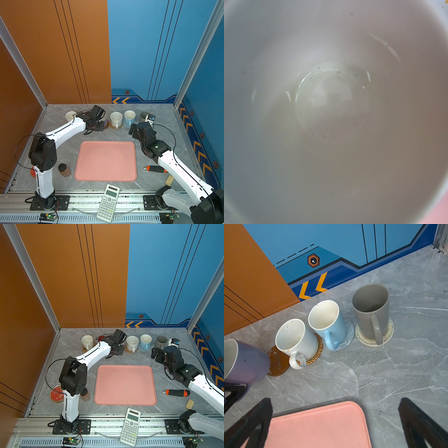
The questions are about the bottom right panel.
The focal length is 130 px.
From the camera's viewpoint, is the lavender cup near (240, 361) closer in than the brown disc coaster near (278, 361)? yep
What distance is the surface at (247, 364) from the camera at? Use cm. Somewhere near 28cm.
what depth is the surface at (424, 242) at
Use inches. I'd estimate 18in.
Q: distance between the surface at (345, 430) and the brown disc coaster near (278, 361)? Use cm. Straight line: 28cm.
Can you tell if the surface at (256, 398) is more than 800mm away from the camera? nope
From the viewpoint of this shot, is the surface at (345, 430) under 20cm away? nope
